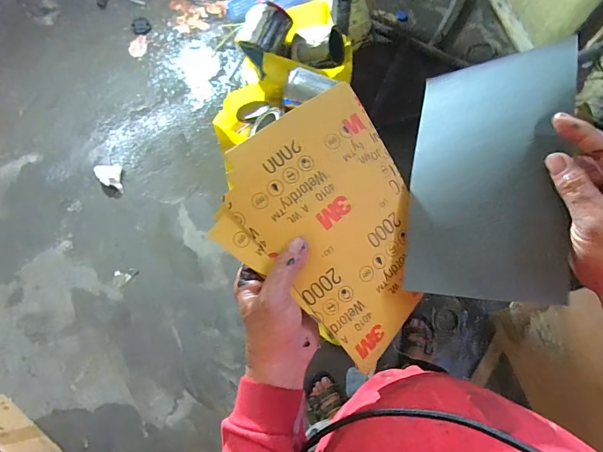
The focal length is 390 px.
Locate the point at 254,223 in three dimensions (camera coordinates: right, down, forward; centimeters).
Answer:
(-4.5, -0.3, 37.7)

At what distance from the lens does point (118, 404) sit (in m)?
1.280

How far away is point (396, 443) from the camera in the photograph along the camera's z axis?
0.307 meters

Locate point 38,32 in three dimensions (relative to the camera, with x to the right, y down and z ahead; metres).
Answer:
(-1.121, -0.828, 1.718)

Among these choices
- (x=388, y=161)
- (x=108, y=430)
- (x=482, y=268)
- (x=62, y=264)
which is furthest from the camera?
(x=62, y=264)

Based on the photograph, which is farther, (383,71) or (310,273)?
(383,71)

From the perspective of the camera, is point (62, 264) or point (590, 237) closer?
point (590, 237)

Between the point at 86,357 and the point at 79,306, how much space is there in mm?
177

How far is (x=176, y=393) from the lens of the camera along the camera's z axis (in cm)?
130.6

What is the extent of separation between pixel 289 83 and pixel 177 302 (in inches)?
34.56

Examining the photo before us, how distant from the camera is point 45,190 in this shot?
150.6 centimetres

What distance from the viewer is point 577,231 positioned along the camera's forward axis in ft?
0.970

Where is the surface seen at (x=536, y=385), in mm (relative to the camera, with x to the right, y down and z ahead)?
(752, 509, 1201)

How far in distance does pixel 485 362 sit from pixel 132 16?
2008mm

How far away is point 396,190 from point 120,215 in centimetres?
132.9

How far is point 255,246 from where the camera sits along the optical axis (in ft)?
1.247

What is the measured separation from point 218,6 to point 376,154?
5.535ft

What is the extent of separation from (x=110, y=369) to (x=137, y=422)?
0.193 m

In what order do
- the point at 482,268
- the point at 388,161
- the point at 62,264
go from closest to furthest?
the point at 482,268 → the point at 388,161 → the point at 62,264

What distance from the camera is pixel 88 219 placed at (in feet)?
4.811

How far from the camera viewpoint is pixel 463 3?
5.529 feet

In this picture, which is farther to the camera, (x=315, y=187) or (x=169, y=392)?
(x=169, y=392)

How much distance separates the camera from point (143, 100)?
163.1cm
